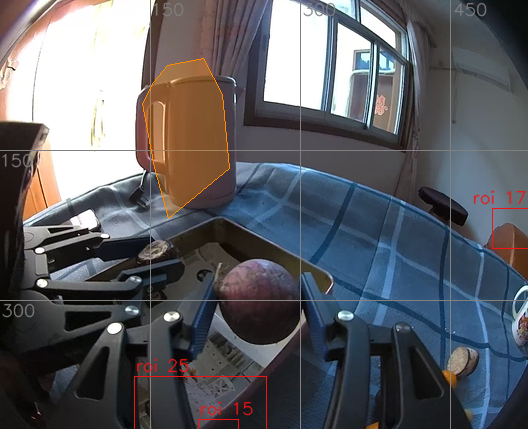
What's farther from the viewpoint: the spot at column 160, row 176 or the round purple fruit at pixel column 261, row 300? That would be the spot at column 160, row 176.
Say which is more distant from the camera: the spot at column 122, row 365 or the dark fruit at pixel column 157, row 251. The dark fruit at pixel column 157, row 251 is farther.
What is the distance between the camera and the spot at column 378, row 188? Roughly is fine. 182cm or so.
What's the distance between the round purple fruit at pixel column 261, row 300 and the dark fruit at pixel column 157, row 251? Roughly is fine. approx 10cm
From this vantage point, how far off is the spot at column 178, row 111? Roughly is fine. About 27cm from the camera.
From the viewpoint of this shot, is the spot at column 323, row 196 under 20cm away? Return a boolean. False
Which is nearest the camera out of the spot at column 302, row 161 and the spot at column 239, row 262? The spot at column 239, row 262 is closer to the camera.
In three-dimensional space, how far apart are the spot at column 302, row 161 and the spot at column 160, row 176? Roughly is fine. Close to 108cm.
